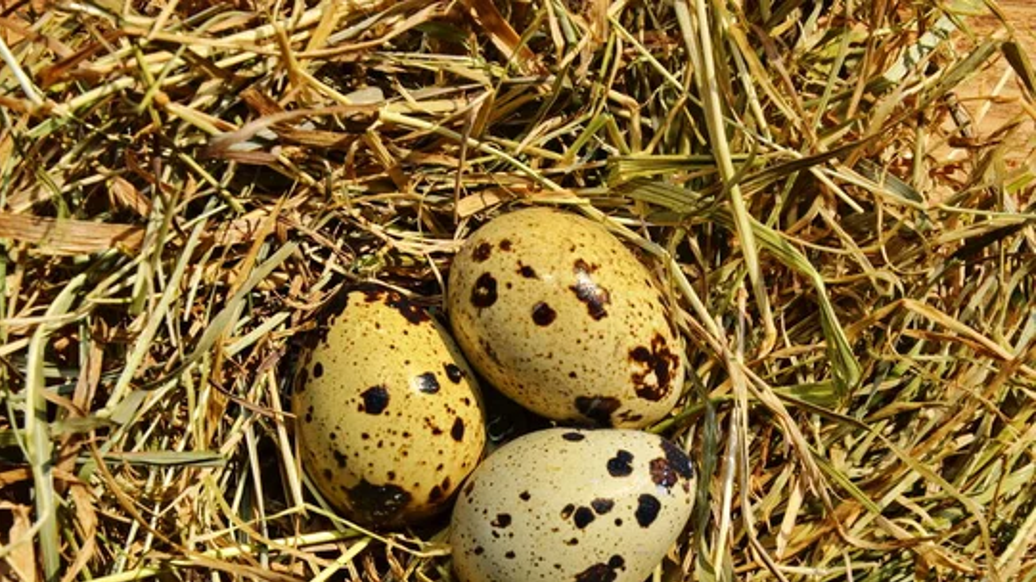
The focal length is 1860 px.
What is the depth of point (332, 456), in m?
0.239
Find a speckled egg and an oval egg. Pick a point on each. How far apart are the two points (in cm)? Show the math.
Speckled egg: pixel (569, 521), depth: about 23.5 cm
Oval egg: pixel (385, 410), depth: about 23.6 cm
Difference across the image: about 2.7 cm
Depth difference = 23.6 - 23.5 = 0.1 cm
Straight-line distance = sqrt(difference across the image^2 + depth difference^2) = sqrt(2.7^2 + 0.1^2) = 2.7 cm
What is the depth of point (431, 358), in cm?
24.0
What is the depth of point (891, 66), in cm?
25.5
